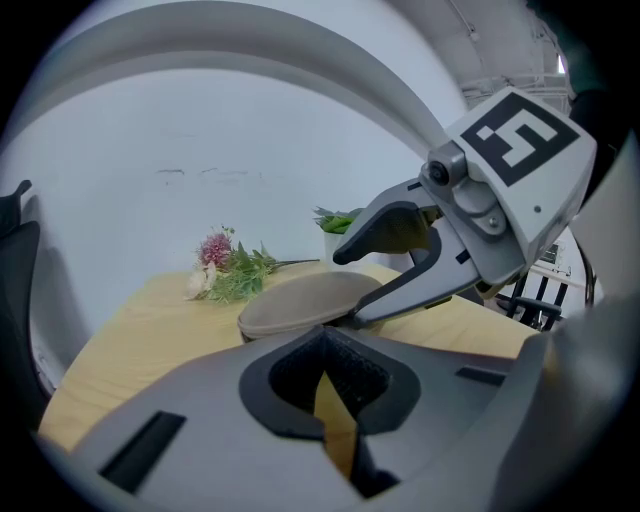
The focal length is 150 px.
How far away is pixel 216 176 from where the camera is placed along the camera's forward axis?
308mm

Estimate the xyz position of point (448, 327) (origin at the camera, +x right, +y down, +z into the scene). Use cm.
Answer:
(18.2, 10.6, 16.4)

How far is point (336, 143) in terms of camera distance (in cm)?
44.9

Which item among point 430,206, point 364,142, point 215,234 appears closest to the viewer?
point 430,206

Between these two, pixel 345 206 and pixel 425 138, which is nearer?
pixel 345 206

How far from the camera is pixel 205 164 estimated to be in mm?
287

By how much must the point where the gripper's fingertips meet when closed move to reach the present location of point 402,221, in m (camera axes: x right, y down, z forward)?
(0.065, -0.082, 0.015)

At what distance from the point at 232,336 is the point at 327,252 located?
0.240 metres

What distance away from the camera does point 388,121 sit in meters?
0.544

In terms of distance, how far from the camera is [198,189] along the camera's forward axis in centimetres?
29.4

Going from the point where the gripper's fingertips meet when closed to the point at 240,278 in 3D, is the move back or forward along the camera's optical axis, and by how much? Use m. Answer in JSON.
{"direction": "forward", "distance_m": 0.108}

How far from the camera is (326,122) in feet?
1.351

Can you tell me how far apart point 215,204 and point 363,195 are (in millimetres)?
500

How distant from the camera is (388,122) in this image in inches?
21.45

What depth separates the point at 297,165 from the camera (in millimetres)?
406

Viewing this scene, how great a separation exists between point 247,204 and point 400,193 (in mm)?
367

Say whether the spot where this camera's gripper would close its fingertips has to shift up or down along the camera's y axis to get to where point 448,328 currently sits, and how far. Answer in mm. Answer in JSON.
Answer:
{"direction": "down", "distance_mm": 53}

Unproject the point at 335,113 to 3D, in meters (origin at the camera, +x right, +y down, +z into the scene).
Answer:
(0.051, -0.493, 0.417)

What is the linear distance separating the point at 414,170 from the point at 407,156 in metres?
0.099

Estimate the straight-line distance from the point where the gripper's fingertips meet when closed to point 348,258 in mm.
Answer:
71

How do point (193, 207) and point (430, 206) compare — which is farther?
point (193, 207)

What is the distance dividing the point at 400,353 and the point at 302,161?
1.596 feet

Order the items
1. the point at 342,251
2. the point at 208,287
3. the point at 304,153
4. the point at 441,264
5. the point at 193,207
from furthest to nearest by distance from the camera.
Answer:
the point at 304,153
the point at 193,207
the point at 208,287
the point at 342,251
the point at 441,264

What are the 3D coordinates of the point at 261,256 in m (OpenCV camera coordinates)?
(-0.115, 0.006, 0.280)

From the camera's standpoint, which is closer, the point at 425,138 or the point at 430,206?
the point at 430,206

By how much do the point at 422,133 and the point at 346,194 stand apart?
0.771 metres

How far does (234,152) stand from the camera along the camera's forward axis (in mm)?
315
